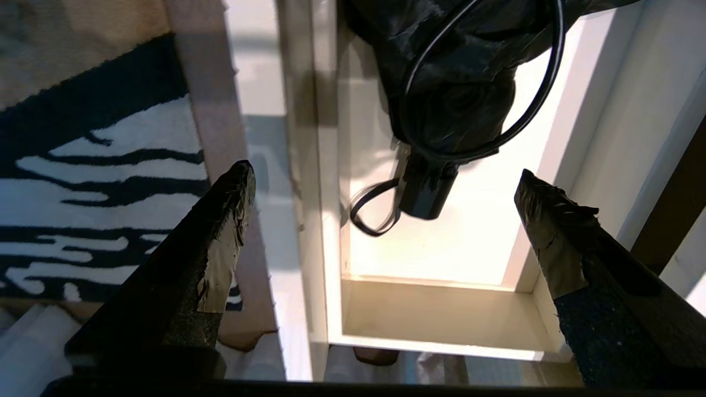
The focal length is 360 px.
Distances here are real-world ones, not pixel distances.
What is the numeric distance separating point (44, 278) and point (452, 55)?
3.356 feet

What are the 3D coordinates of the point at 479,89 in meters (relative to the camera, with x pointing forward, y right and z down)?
(0.184, 0.065, -0.057)

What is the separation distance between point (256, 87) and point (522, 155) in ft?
0.688

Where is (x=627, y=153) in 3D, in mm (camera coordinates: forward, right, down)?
(217, 170, -29)

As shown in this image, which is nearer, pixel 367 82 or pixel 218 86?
pixel 367 82

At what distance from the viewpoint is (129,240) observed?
72.4 centimetres

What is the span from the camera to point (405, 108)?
0.588 feet

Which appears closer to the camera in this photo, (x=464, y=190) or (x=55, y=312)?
(x=464, y=190)

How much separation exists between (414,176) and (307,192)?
90 millimetres

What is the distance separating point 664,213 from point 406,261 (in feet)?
0.628

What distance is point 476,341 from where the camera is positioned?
0.975 feet

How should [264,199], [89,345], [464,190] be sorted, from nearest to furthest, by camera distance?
1. [89,345]
2. [264,199]
3. [464,190]

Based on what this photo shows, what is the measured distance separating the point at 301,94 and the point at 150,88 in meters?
0.515

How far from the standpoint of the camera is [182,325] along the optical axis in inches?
2.79

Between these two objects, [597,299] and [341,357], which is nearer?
[597,299]

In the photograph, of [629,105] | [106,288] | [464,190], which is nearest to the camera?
[629,105]

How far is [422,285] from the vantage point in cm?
34.5

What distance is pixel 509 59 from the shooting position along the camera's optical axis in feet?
0.503

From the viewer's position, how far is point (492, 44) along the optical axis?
14.3 cm

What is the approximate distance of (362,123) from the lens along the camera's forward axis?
26.2 centimetres

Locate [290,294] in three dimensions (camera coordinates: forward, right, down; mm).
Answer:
(192, -34, 51)

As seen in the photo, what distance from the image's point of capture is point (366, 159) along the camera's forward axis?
27.8cm

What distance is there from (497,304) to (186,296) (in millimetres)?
314
